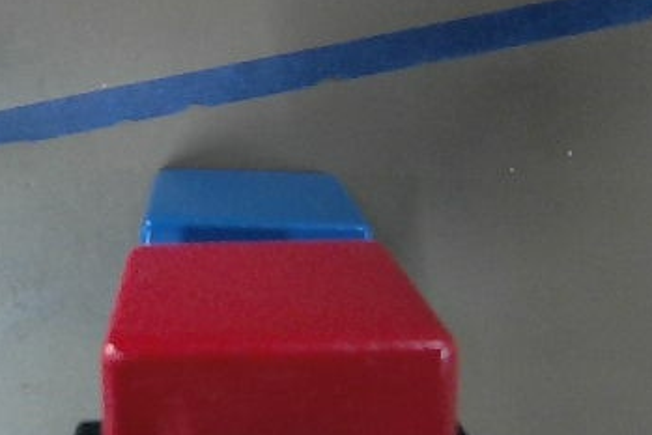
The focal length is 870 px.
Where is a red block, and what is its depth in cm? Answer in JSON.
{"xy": [279, 376], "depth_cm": 12.5}
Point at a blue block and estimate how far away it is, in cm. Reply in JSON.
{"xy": [200, 204], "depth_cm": 19.8}
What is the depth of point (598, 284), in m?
0.236
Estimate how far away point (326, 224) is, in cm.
18.4
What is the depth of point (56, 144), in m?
0.230
